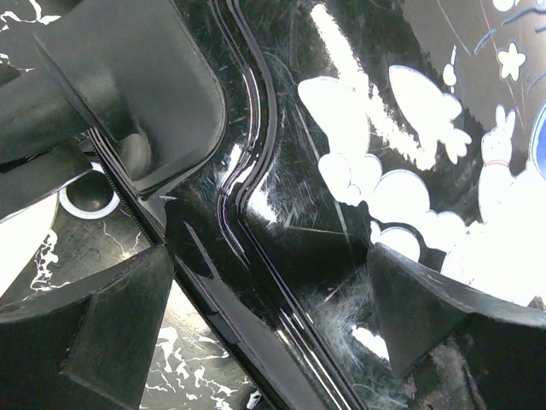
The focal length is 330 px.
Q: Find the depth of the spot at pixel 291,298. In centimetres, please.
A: That's 14.9 centimetres.
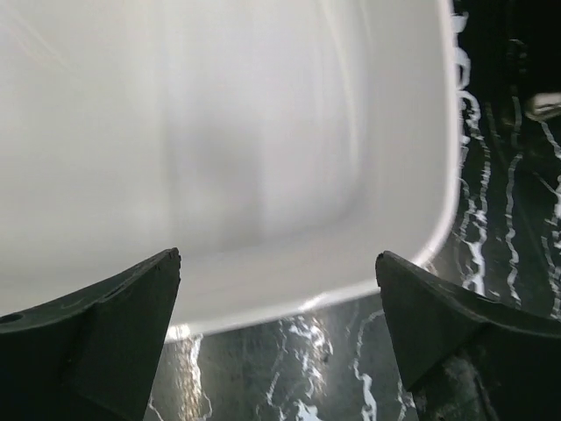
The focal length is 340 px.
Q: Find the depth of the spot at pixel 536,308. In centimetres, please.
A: That's 31.8 centimetres.
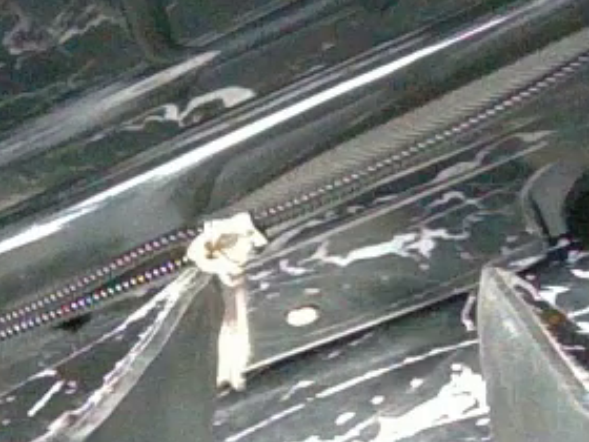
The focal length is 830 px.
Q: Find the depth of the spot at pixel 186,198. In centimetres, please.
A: That's 16.4 centimetres.
